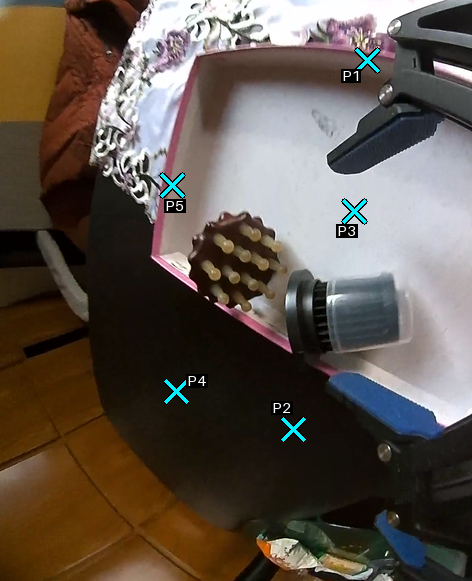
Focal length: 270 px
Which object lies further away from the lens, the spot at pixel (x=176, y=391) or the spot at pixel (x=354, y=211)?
My answer is the spot at pixel (x=176, y=391).
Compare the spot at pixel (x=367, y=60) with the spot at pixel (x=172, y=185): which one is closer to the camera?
The spot at pixel (x=367, y=60).
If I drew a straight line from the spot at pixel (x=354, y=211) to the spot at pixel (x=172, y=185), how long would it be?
Close to 149mm.
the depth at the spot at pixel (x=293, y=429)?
Roughly 230mm from the viewpoint.
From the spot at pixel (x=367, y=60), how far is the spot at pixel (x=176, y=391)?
Roughly 391mm.
